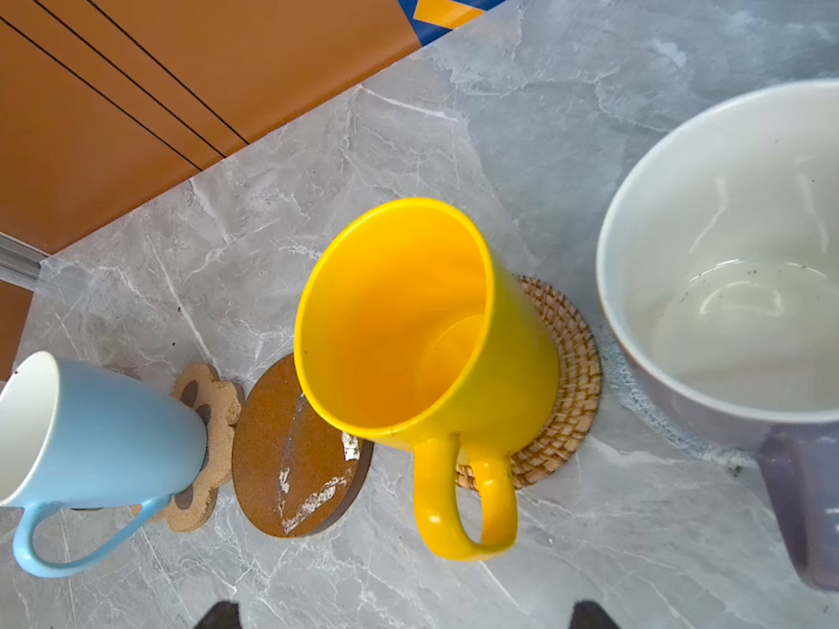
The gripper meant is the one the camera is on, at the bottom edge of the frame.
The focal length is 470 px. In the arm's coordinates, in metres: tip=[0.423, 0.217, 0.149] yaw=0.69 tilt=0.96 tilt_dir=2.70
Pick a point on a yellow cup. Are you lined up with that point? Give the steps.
Yellow cup: at (411, 332)
Spot straight below the gripper: (567, 585)
Gap right in the picture: about -0.054 m
Gap up in the picture: about 0.109 m
Picture right, in the arm's axes = (cos(yaw), sin(yaw)) = (cos(0.69), sin(0.69)) = (0.771, 0.637)
Picture up, in the arm's axes = (-sin(yaw), cos(yaw)) = (-0.637, 0.771)
Move = gap right * picture right + gap up * picture up = -0.054 * (0.771, 0.637) + 0.109 * (-0.637, 0.771) = (-0.111, 0.050) m
New position = tip + move = (0.423, 0.217) + (-0.111, 0.050) = (0.312, 0.267) m
Distance to move = sqrt((-0.111)^2 + 0.050^2) = 0.122 m
Lined up (within 0.02 m)? 0.122 >= 0.02, so no
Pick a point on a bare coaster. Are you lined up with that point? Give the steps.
Bare coaster: at (295, 453)
Spot straight below the gripper: (567, 585)
Gap right in the picture: about -0.153 m
Gap up in the picture: about 0.066 m
Picture right, in the arm's axes = (cos(yaw), sin(yaw)) = (cos(0.69), sin(0.69)) = (0.771, 0.637)
Picture up, in the arm's axes = (-sin(yaw), cos(yaw)) = (-0.637, 0.771)
Move = gap right * picture right + gap up * picture up = -0.153 * (0.771, 0.637) + 0.066 * (-0.637, 0.771) = (-0.160, -0.047) m
New position = tip + move = (0.423, 0.217) + (-0.160, -0.047) = (0.263, 0.170) m
Distance to move = sqrt((-0.160)^2 + (-0.047)^2) = 0.167 m
Lined up (within 0.02 m)? 0.167 >= 0.02, so no
